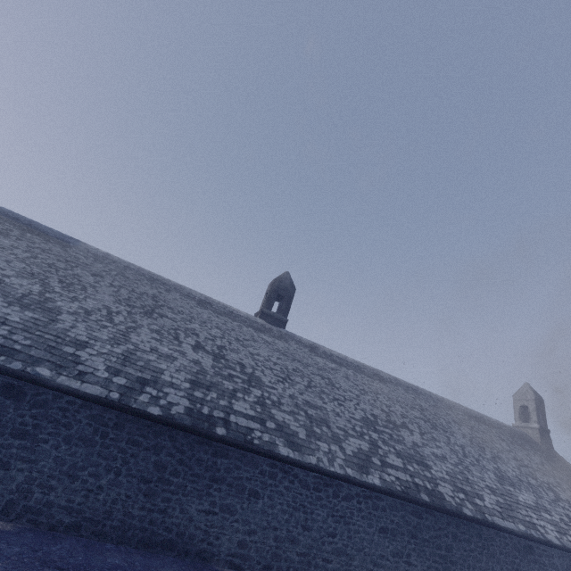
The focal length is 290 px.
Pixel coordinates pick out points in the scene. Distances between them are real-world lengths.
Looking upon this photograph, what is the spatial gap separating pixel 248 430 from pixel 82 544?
14.9ft

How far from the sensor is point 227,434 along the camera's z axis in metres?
8.63

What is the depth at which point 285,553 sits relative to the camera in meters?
8.22

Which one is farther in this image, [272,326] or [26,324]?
[272,326]

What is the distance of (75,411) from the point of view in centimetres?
755

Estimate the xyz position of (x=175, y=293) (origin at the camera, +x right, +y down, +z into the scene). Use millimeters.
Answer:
(-5946, 409, 15406)

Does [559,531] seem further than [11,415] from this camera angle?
Yes

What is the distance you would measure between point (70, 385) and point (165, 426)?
271 centimetres

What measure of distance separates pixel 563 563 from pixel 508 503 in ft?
8.27

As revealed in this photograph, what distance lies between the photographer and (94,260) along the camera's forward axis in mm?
14203

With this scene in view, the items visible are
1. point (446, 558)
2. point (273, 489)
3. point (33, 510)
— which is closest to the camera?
point (33, 510)

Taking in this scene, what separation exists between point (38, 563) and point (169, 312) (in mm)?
8781

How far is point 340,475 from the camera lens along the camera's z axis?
30.7 ft

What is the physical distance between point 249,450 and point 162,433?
2569 millimetres

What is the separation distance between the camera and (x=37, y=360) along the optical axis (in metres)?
7.79

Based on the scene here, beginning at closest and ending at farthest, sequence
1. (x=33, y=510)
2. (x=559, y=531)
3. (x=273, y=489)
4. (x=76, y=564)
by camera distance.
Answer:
(x=76, y=564)
(x=33, y=510)
(x=273, y=489)
(x=559, y=531)

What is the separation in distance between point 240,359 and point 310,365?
4.70 m

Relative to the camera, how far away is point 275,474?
8.82 m

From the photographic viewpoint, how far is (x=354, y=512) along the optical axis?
9.31m

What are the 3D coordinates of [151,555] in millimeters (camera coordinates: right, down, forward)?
(-3311, 6654, 7039)

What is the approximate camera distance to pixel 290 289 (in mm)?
18891

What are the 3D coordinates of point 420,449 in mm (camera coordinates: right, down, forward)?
(6173, 7477, 13039)

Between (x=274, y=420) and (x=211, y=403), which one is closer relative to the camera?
(x=211, y=403)
